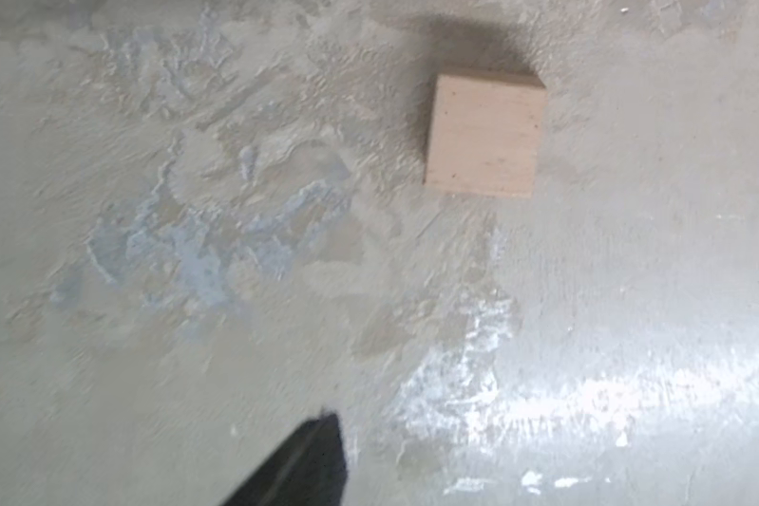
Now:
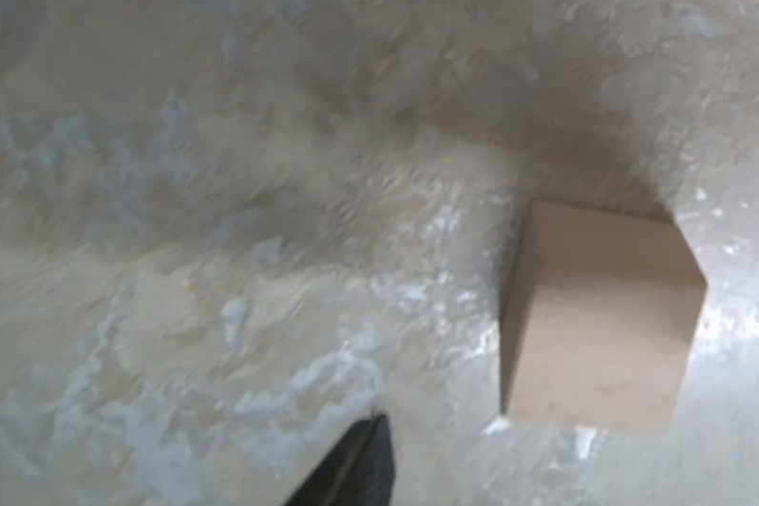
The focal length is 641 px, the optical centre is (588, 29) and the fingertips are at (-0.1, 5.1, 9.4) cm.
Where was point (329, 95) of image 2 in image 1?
[305, 3]
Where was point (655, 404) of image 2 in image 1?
[523, 175]
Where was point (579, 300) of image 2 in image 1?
[464, 101]
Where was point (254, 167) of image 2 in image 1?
[259, 53]
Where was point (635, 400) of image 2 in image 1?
[509, 171]
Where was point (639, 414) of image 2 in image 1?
[513, 182]
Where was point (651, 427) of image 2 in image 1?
[523, 193]
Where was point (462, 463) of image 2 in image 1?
[407, 265]
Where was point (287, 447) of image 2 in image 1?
[285, 256]
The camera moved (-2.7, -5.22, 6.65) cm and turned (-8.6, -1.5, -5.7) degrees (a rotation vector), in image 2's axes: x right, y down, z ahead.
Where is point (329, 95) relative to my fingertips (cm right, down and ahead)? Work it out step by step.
Match in image 1: (305, 3)
Lens distortion: small
Corrected for the turn = (305, 3) rotated by (8.6, 1.5, 5.7) degrees = (328, -121)
Disparity in y = -121 - 95 = -216 px
Pixels from centre = -121 - 29 = -150 px
Depth = (focal length * move down - pixels from centre * move ahead) / disparity = (641 * (-5.22) - (-150) * 6.65) / (-216) = (-3346.02 - (-997.5)) / (-216) = -2348.52 / (-216) = 10.9 cm
Right of the camera = (x - centre x) * depth / focal length = (329 - 588) * 10.9 / 641 = -4.4 cm
Down from the camera = (y - centre y) * depth / focal length = (95 - 29) * 10.9 / 641 = 1.1 cm
From the fingertips = (right, down, depth) - fingertips = (-4.4, 1.1, 10.9) - (-0.1, 5.1, 9.4) = (-4.3, -4.0, 1.5) cm
Between the fingers? no
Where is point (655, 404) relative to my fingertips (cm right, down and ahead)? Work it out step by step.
Match in image 1: (523, 175)
Lens distortion: small
Corrected for the turn = (523, 175) rotated by (8.6, 1.5, 5.7) degrees = (532, 70)
Disparity in y = 70 - 404 = -334 px
Pixels from centre = 70 - 29 = 41 px
Depth = (focal length * move down - pixels from centre * move ahead) / disparity = (641 * (-5.22) - 41 * 6.65) / (-334) = (-3346.02 - 272.65) / (-334) = -3618.67 / (-334) = 10.8 cm
Right of the camera ≈ 1.1 cm
Down from the camera ≈ 5.9 cm
From the fingertips = (right, down, depth) - fingertips = (1.1, 5.9, 10.8) - (-0.1, 5.1, 9.4) = (1.2, 0.8, 1.4) cm
Between the fingers? maybe
